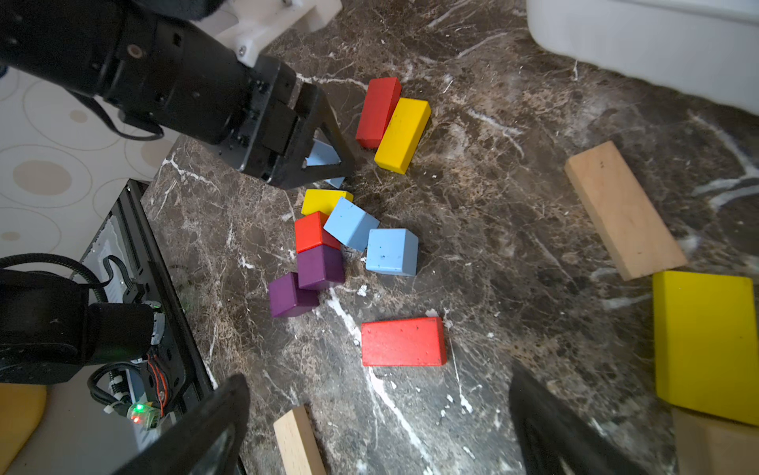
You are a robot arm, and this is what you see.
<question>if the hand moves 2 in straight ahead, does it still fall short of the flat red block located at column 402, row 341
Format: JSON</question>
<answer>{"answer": true}</answer>
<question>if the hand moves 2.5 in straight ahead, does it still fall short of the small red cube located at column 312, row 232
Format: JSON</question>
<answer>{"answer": true}</answer>
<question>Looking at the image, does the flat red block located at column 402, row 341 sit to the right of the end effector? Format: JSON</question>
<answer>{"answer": true}</answer>
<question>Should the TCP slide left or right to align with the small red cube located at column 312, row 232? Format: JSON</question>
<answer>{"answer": "left"}</answer>
